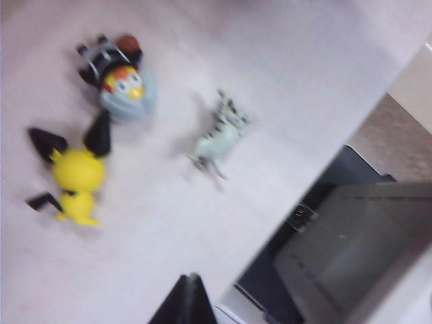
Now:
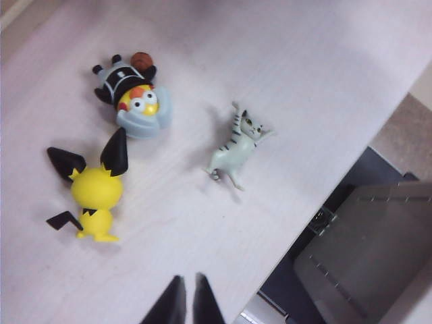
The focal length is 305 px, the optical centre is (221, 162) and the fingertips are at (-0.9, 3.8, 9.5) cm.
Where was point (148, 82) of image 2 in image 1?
[133, 65]
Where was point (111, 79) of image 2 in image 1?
[96, 60]
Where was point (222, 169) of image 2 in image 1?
[206, 157]
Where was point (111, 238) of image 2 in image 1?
[92, 222]
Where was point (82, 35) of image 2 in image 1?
[67, 14]
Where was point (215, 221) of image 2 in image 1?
[197, 209]
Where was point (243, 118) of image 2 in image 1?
[228, 107]
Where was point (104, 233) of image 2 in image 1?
[85, 217]
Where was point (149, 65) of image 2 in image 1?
[135, 48]
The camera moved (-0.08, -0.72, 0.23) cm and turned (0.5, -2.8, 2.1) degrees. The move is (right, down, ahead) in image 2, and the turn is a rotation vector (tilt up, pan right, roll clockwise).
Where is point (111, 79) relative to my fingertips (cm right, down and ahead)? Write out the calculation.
Same point in image 1: (96, 60)
Lens distortion: small
Corrected for the turn = (96, 60) rotated by (-0.5, 2.8, -2.1) degrees = (110, 69)
Disparity in y = 69 - 79 = -10 px
Pixels from centre = 69 - 162 = -93 px
Depth = (focal length * move down - pixels from centre * move ahead) / disparity = (305 * (-0.72) - (-93) * 0.23) / (-10) = (-219.6 - (-21.39)) / (-10) = -198.21 / (-10) = 19.8 cm
Right of the camera = (x - centre x) * depth / focal length = (111 - 221) * 19.8 / 305 = -7.1 cm
Down from the camera = (y - centre y) * depth / focal length = (79 - 162) * 19.8 / 305 = -5.4 cm
Offset = (right, down, depth) - fingertips = (-7.1, -5.4, 19.8) - (-0.9, 3.8, 9.5) = (-6.2, -9.2, 10.3) cm
Would closing now pinch that exact spot? no
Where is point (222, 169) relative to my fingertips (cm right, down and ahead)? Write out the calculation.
Same point in image 1: (206, 157)
Lens distortion: small
Corrected for the turn = (206, 157) rotated by (-0.5, 2.8, -2.1) degrees = (221, 160)
Disparity in y = 160 - 169 = -9 px, too small to triangulate
Estimated depth: about 22.3 cm
Right of the camera = (x - centre x) * depth / focal length = (222 - 221) * 22.3 / 305 = 0.1 cm
Down from the camera = (y - centre y) * depth / focal length = (169 - 162) * 22.3 / 305 = 0.5 cm
Offset = (right, down, depth) - fingertips = (0.1, 0.5, 22.3) - (-0.9, 3.8, 9.5) = (1.0, -3.3, 12.8) cm
Would closing now pinch that exact spot? no
